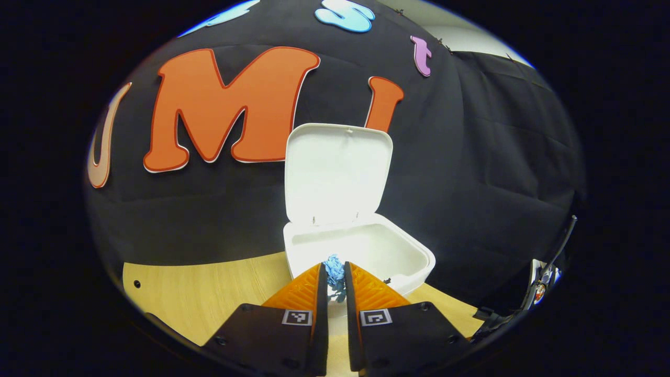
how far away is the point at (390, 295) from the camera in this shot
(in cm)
The point at (390, 295) lies at roughly 8.0 centimetres from the camera.
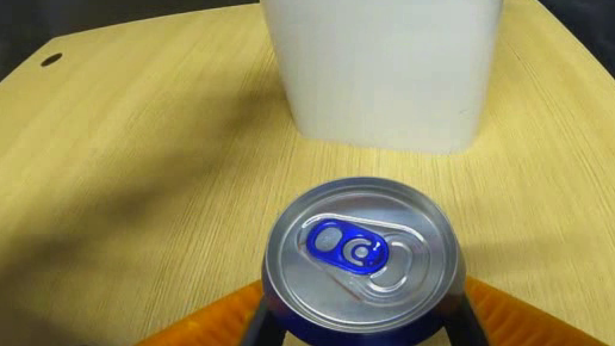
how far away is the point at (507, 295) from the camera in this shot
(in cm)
The point at (507, 295) lies at roughly 12.4 centimetres from the camera.
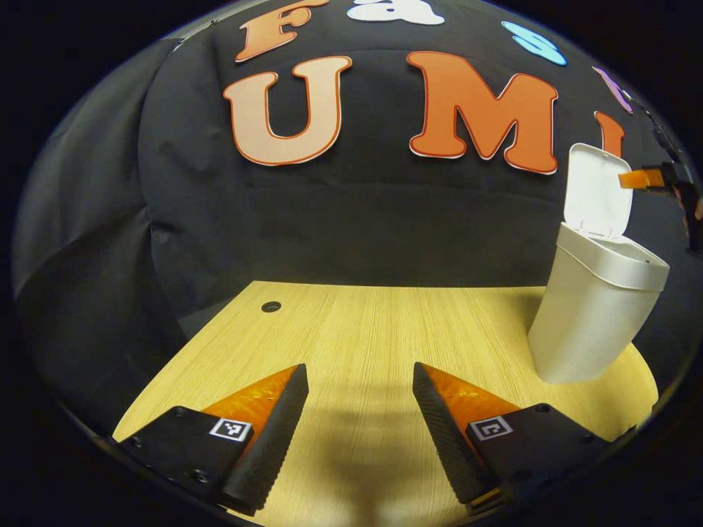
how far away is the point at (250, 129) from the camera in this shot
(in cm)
The point at (250, 129) lies at roughly 42.1 centimetres from the camera.
